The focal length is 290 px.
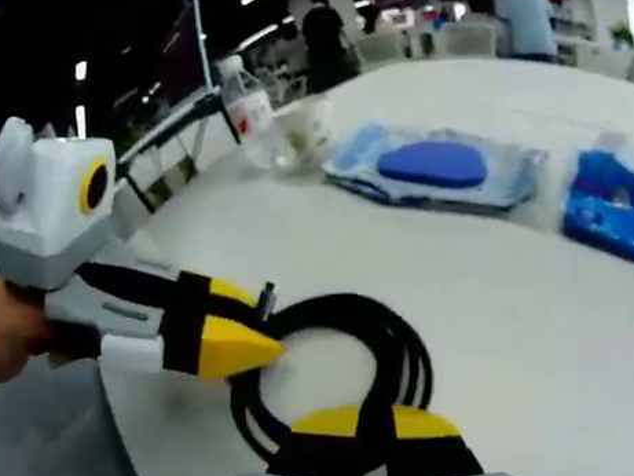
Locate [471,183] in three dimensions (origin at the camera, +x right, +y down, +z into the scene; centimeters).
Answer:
(12.3, -4.8, 21.2)

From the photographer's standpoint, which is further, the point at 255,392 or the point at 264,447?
the point at 255,392

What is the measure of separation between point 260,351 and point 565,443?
0.509 ft

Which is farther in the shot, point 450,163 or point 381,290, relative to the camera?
point 450,163

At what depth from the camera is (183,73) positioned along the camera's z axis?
0.611 m

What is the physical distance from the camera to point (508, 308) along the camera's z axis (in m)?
0.130

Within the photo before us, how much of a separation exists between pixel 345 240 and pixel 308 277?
0.139 feet

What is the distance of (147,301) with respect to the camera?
0.510 ft

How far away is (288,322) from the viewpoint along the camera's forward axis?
174mm

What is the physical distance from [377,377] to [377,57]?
271.4 centimetres

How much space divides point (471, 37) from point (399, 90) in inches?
79.83

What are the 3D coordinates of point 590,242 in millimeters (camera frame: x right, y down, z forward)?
(177, -4, 129)

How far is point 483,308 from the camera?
5.39 inches

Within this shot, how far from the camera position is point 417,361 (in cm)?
12.6

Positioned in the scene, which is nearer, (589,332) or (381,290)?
(589,332)

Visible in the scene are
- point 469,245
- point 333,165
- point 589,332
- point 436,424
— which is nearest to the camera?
point 436,424

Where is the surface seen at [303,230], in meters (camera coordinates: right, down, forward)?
(-0.012, -0.007, 0.260)

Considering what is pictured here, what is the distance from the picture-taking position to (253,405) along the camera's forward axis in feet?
0.454

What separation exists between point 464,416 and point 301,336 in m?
0.105

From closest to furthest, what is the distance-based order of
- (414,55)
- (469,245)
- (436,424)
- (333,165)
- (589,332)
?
1. (436,424)
2. (589,332)
3. (469,245)
4. (333,165)
5. (414,55)

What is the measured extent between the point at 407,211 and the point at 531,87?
46.6 cm

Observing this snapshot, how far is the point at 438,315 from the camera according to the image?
146mm

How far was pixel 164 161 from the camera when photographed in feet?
5.644
